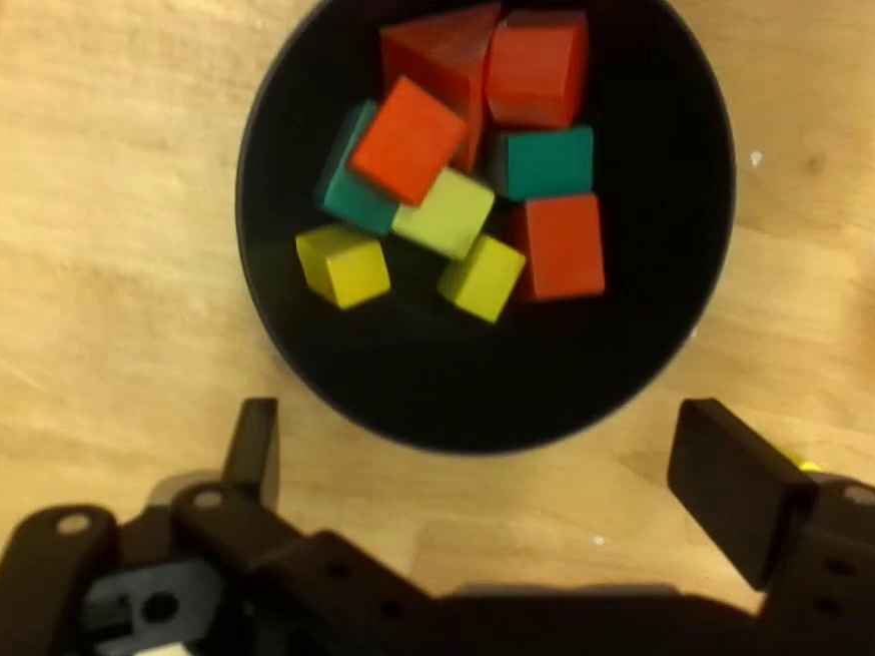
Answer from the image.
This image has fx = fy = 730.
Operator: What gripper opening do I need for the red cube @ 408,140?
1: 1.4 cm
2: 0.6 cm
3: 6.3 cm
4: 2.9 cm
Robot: 4
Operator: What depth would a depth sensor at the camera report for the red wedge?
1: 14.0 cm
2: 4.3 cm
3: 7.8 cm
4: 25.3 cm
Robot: 4
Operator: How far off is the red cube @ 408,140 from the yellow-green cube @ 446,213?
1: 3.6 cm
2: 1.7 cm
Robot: 1
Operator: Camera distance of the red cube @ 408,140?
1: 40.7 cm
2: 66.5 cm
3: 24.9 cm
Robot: 3
